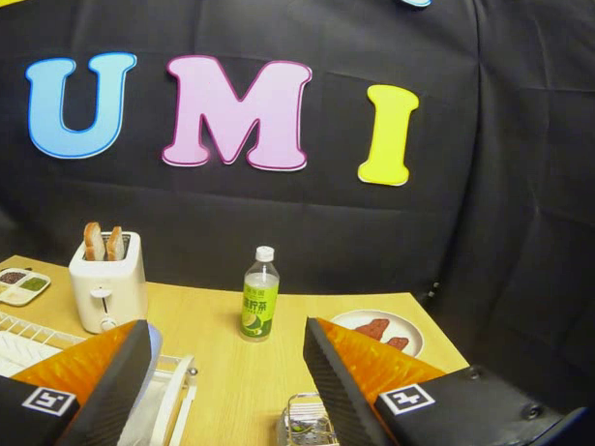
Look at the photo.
The image puts the spot at pixel (x=306, y=172) at a depth of 29.4 in.
The z-distance from the camera to the spot at pixel (x=183, y=141) is 25.6 in.
Straight-line distance, the spot at pixel (x=306, y=172) to the spot at pixel (x=183, y=141): 11.8 in.
The spot at pixel (x=80, y=169) has a depth from the camera of 23.9 in.
The camera sees the spot at pixel (x=318, y=220) at a depth of 31.2 in.
